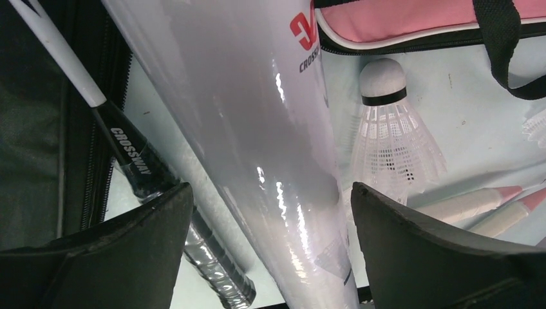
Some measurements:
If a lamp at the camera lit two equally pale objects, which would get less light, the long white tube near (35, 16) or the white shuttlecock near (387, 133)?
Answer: The white shuttlecock
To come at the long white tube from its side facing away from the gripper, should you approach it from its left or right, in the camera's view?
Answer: Left
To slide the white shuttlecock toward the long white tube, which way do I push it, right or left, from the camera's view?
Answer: Left
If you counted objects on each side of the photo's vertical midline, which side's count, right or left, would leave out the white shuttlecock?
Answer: Left
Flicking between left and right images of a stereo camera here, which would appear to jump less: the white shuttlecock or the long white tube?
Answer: The white shuttlecock
